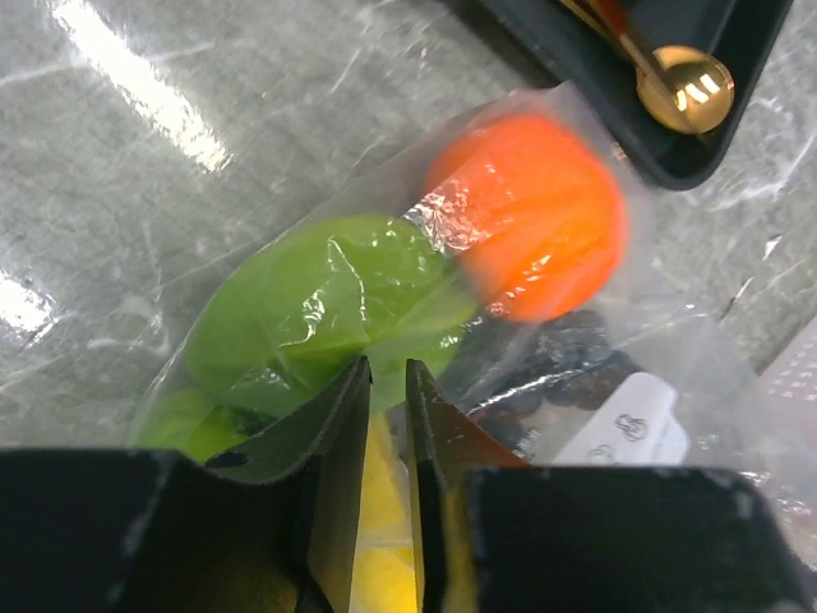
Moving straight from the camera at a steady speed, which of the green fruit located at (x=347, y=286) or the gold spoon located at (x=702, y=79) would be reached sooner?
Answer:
the green fruit
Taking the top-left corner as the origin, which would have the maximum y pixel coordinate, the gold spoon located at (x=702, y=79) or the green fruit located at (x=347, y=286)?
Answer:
the green fruit
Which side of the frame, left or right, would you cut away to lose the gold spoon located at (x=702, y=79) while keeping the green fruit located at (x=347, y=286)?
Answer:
right
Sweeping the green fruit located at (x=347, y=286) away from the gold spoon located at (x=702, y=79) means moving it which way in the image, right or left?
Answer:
left
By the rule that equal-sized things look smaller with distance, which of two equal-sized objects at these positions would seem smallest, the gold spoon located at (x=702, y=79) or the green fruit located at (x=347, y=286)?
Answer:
the gold spoon
